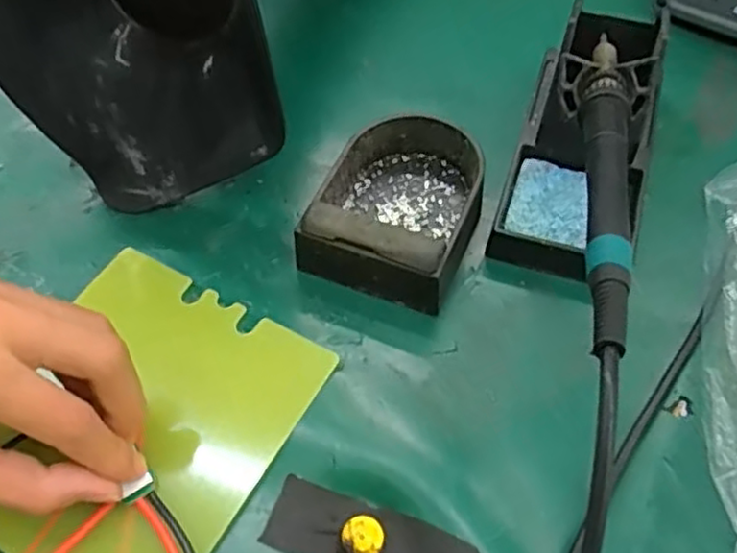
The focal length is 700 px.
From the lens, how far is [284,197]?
1.263 ft

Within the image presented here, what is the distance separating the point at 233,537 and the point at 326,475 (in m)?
0.044

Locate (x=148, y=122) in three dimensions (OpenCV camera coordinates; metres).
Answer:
(-0.118, -0.083, 0.376)

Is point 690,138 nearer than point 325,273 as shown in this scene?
No

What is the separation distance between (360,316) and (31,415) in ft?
0.499

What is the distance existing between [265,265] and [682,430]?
0.692ft

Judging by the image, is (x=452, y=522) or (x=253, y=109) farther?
(x=253, y=109)

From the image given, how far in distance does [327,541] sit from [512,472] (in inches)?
3.24

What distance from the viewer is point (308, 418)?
12.17 inches

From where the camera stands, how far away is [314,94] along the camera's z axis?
1.674ft

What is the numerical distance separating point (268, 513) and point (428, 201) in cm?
17.8

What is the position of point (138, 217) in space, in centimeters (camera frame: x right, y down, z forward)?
(-12.5, -3.2, 38.1)

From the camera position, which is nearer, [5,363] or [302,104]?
[5,363]

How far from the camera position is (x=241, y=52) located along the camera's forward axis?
353mm

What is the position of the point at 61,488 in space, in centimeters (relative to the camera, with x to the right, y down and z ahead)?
(-11.6, 8.0, 26.5)

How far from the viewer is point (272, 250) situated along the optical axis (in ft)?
1.204

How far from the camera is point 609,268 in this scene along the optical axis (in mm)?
213

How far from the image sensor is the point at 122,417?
10.94 inches

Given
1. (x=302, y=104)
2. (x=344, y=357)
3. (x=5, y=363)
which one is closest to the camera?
(x=5, y=363)

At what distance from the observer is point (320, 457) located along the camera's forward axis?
30.0 centimetres

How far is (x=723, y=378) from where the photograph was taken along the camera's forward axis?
0.946 ft

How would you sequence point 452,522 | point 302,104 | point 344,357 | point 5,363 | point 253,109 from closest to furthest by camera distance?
point 5,363, point 452,522, point 344,357, point 253,109, point 302,104

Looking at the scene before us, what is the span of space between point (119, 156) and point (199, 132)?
0.150 ft
